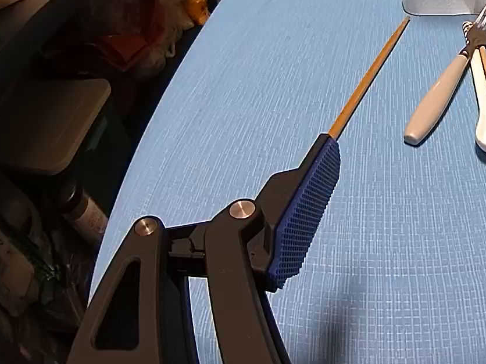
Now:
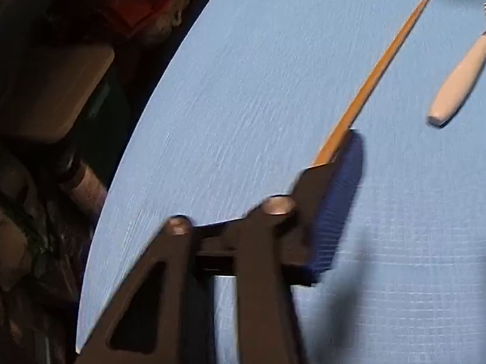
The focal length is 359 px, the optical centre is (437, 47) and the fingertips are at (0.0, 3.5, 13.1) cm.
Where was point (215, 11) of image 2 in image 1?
[206, 41]
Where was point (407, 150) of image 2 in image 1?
[386, 169]
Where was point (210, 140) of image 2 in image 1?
[202, 165]
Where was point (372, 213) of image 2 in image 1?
[353, 229]
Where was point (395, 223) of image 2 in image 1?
[374, 238]
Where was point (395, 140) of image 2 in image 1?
[374, 159]
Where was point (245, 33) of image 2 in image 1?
[233, 63]
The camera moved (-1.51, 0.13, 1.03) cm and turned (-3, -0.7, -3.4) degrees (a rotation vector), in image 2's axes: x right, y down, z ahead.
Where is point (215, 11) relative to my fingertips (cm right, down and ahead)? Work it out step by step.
Same point in image 1: (206, 41)
Lens distortion: too large to triangulate
Estimated depth ≈ 28.4 cm
Right of the camera ≈ -20.5 cm
Down from the camera ≈ -3.2 cm
From the fingertips = (right, down, depth) - fingertips = (-20.5, -3.2, 28.4) - (0.0, 3.5, 13.1) = (-20.5, -6.7, 15.3) cm
Would the fingertips close on that exact spot? no
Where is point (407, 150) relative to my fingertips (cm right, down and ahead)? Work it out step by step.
Same point in image 1: (386, 169)
Lens distortion: too large to triangulate
Estimated depth ≈ 19.6 cm
Right of the camera ≈ -1.7 cm
Down from the camera ≈ 5.9 cm
From the fingertips = (right, down, depth) - fingertips = (-1.7, 5.9, 19.6) - (0.0, 3.5, 13.1) = (-1.7, 2.4, 6.5) cm
Would the fingertips close on that exact spot? no
